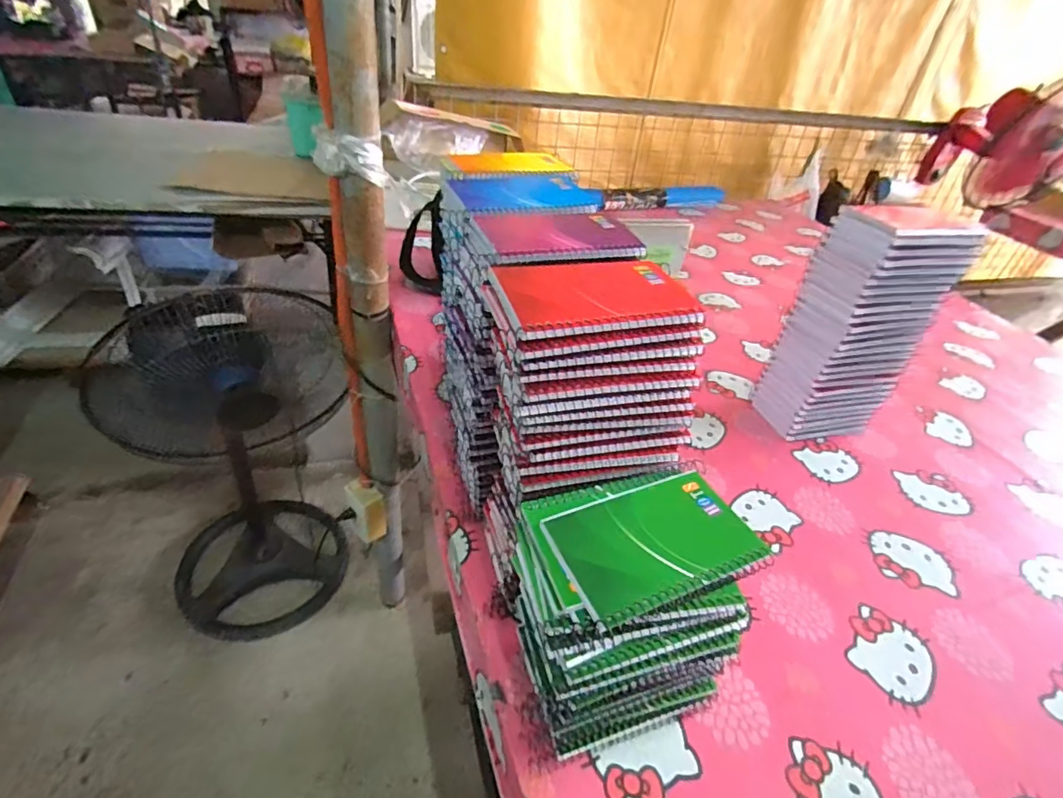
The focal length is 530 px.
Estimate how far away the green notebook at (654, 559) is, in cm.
34.9
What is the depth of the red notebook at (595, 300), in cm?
37.2
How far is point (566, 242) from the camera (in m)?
0.445
